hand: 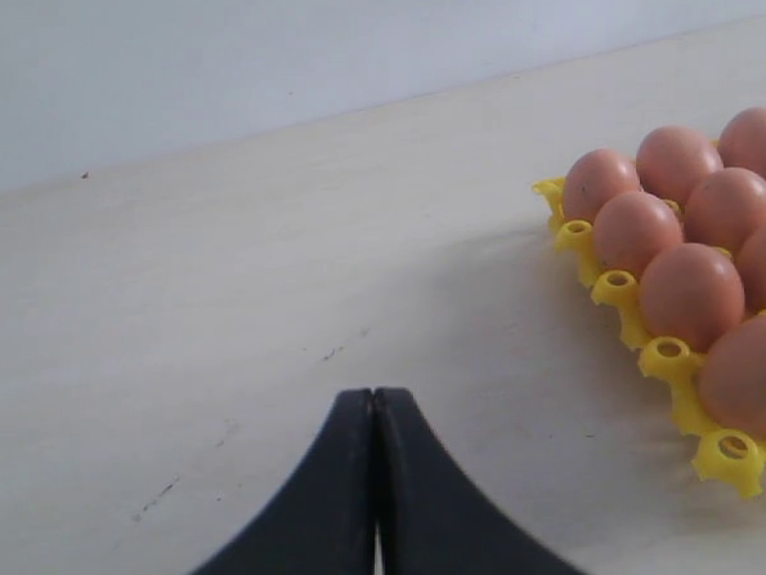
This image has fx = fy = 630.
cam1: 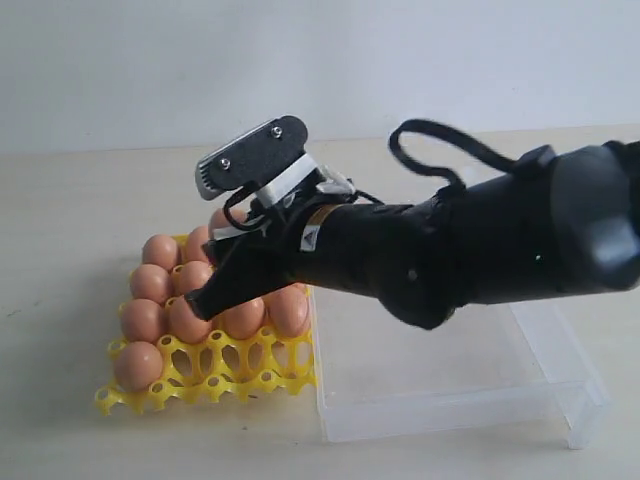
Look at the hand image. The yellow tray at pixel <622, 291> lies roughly 0.219 m from the fingertips.
